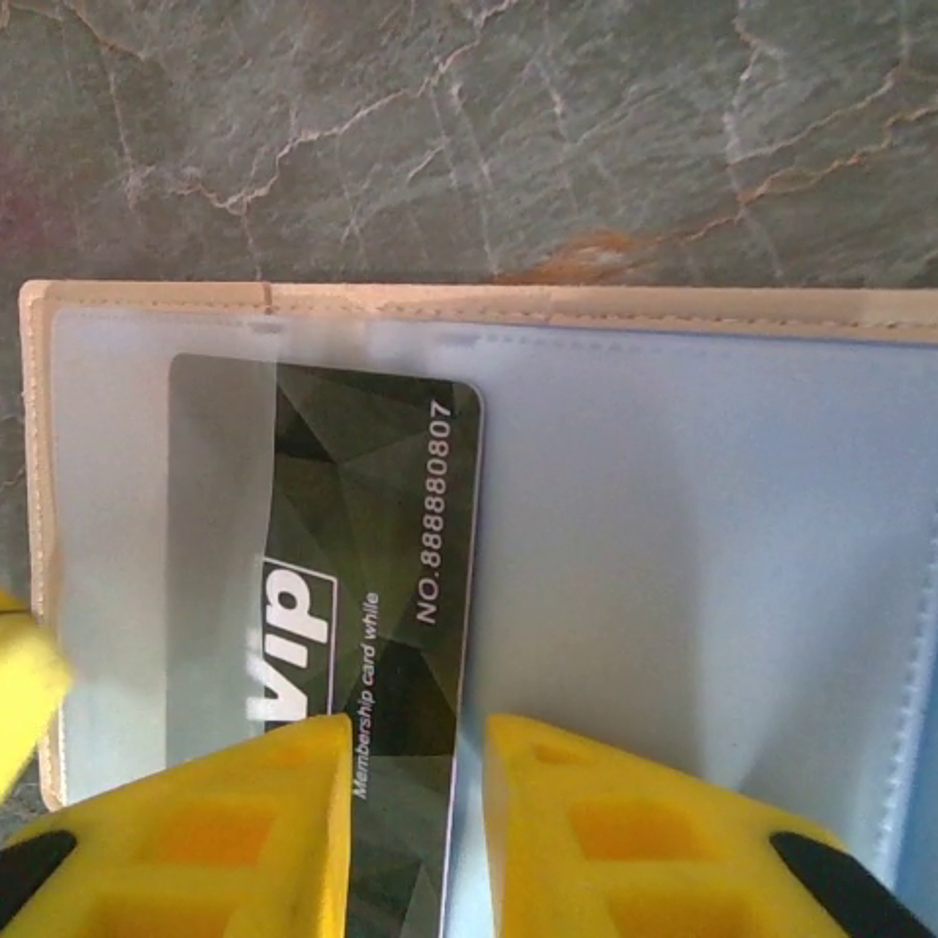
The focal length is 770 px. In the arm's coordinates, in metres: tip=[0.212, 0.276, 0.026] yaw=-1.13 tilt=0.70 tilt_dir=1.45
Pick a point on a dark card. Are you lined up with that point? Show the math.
Dark card: at (371, 529)
Going straight down, the gripper lands at: (446, 735)
Gap right in the image ≈ -0.011 m
Gap up in the image ≈ 0.026 m
Image right, in the arm's axes = (cos(yaw), sin(yaw)) = (cos(-1.13), sin(-1.13)) = (0.427, -0.904)
Image up, in the arm's axes = (-sin(yaw), cos(yaw)) = (0.904, 0.427)
Move = gap right × image right + gap up × image up = -0.011 × (0.427, -0.904) + 0.026 × (0.904, 0.427) = (0.019, 0.021) m
New position = tip + move = (0.212, 0.276) + (0.019, 0.021) = (0.231, 0.297) m
Distance to move = √(0.019² + 0.021²) = 0.028 m
Lined up (within 0.02 m)? 0.028 ≥ 0.02, so no
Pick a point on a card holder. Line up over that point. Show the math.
Card holder: at (725, 549)
Going straight down, the gripper lands at: (446, 735)
Gap right in the image ≈ 0.032 m
Gap up in the image ≈ 0.028 m
Image right, in the arm's axes = (cos(yaw), sin(yaw)) = (cos(-1.13), sin(-1.13)) = (0.427, -0.904)
Image up, in the arm's axes = (-sin(yaw), cos(yaw)) = (0.904, 0.427)
Move = gap right × image right + gap up × image up = 0.032 × (0.427, -0.904) + 0.028 × (0.904, 0.427) = (0.039, -0.017) m
New position = tip + move = (0.212, 0.276) + (0.039, -0.017) = (0.251, 0.259) m
Distance to move = √(0.039² + (-0.017)²) = 0.043 m
Lined up before moving (within 0.02 m)? 0.043 ≥ 0.02, so no
